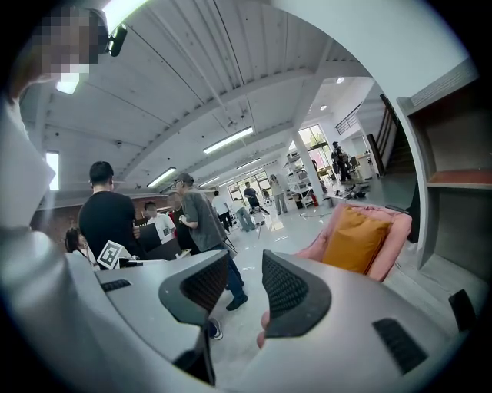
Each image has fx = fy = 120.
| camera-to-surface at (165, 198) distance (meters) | 4.6 |
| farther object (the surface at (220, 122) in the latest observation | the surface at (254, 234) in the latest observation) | surface at (254, 234) in the latest observation |
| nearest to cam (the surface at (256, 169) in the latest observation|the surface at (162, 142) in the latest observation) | surface at (162, 142) in the latest observation |
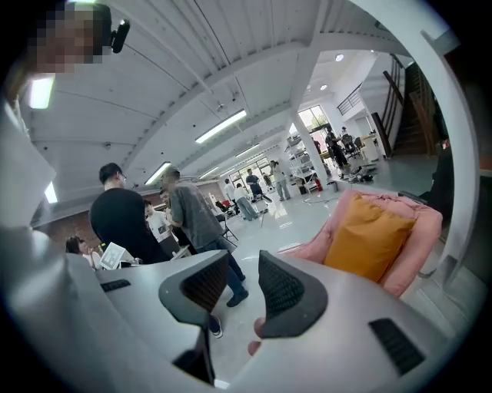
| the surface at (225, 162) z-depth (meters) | 4.9 |
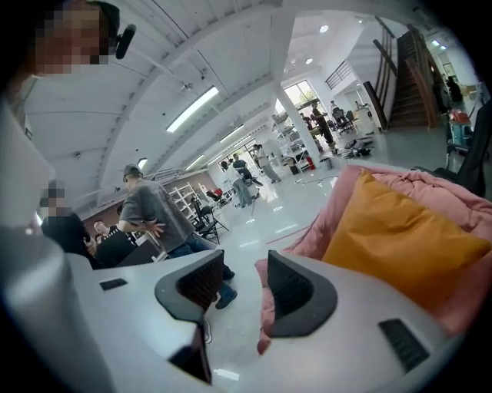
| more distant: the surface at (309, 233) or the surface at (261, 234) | surface at (261, 234) |
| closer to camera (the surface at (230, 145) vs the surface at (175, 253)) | surface at (175, 253) |
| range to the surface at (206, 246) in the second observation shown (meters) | 1.1 |
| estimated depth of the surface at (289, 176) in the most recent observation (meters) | 3.9 |
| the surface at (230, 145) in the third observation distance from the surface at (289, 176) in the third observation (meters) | 2.8 |
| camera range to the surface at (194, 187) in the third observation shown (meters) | 4.8 |
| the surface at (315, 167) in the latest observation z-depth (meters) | 3.2 |
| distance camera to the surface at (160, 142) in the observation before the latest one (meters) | 2.2 |
